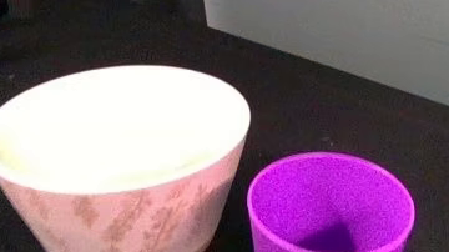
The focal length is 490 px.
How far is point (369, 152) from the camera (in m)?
0.377
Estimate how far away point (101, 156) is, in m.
0.311
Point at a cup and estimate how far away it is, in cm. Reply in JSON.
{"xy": [331, 215], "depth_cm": 22.7}
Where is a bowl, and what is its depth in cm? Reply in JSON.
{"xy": [114, 161], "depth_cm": 31.6}
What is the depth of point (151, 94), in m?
0.317
